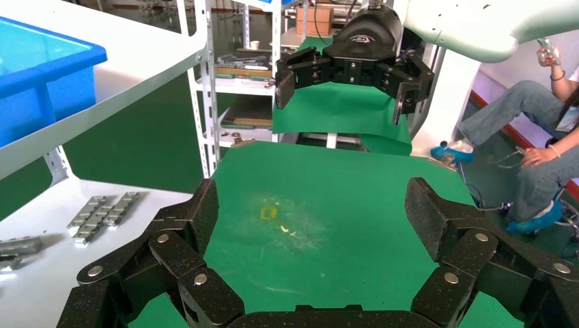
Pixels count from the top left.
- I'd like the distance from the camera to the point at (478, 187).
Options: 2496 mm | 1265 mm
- 2496 mm
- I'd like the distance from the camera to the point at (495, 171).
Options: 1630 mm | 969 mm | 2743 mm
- 2743 mm
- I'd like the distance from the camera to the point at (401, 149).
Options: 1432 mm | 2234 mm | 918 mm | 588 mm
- 1432 mm
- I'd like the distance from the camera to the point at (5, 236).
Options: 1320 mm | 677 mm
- 677 mm
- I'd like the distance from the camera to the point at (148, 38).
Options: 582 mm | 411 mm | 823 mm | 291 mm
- 582 mm
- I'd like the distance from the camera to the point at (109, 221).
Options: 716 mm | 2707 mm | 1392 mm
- 716 mm
